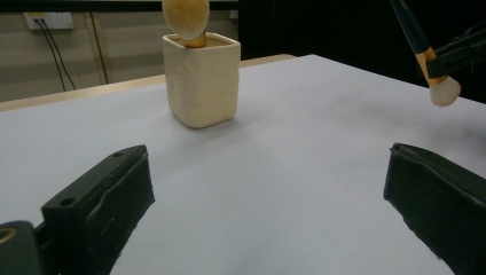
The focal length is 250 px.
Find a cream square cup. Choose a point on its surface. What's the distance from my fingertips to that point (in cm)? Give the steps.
Where the fingertips would meet: at (264, 153), depth ≈ 11.4 cm
Cream square cup: at (201, 68), depth ≈ 28.8 cm
Forward = object depth − fingertip depth = 28.8 − 11.4 = 17.4 cm
Right of the fingertips ≈ -5.9 cm
Down from the fingertips ≈ -8.8 cm
Total distance = √(forward² + right² + down²) = √(17.4² + (-5.9)² + (-8.8)²) = 20.4 cm
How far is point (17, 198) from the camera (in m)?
0.220
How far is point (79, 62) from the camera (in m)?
1.259
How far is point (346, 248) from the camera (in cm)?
20.2
